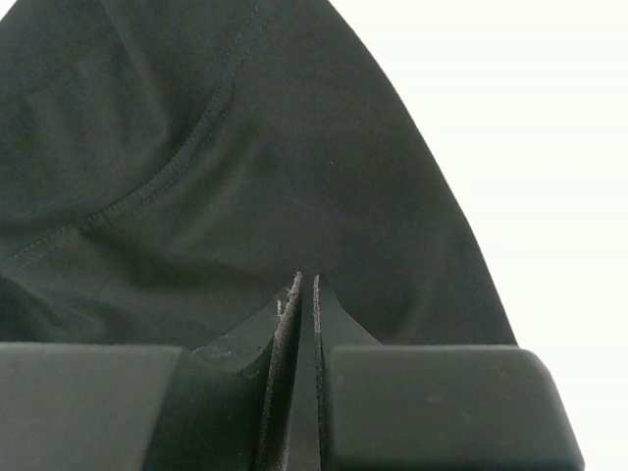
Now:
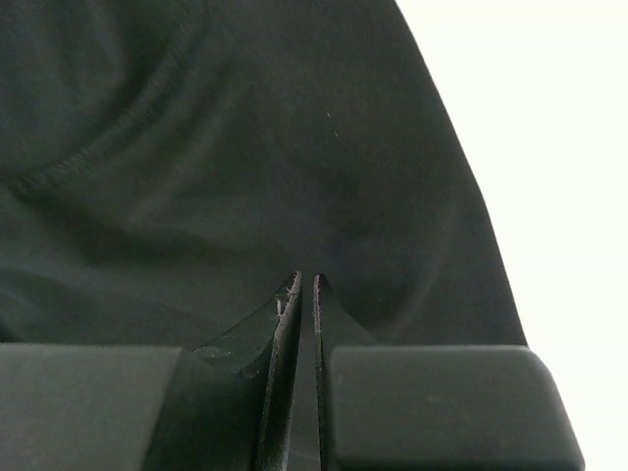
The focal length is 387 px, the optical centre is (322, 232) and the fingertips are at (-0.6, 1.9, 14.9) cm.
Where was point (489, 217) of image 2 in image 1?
[477, 243]
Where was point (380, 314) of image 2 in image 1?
[383, 328]
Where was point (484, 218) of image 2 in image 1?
[472, 244]
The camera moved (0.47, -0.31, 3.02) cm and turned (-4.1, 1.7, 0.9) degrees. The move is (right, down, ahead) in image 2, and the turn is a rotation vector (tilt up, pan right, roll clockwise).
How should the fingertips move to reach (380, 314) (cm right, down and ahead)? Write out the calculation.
Same point in image 1: (383, 328)
Lens distortion: small
With the camera's turn undone = (383, 328) rotated by (4.1, -1.7, -0.9) degrees = (372, 298)
Disparity in y = 298 - 314 = -16 px
Pixels from centre = 298 - 232 = 66 px
Depth = (focal length * move down - pixels from centre * move ahead) / disparity = (387 * (-0.31) - 66 * 3.02) / (-16) = (-119.97 - 199.32) / (-16) = -319.29 / (-16) = 20.0 cm
Right of the camera = (x - centre x) * depth / focal length = (380 - 322) * 20.0 / 387 = 3.0 cm
Down from the camera = (y - centre y) * depth / focal length = (314 - 232) * 20.0 / 387 = 4.2 cm
Offset = (right, down, depth) - fingertips = (3.0, 4.2, 20.0) - (-0.6, 1.9, 14.9) = (3.6, 2.3, 5.1) cm
Would closing now pinch that exact spot? no
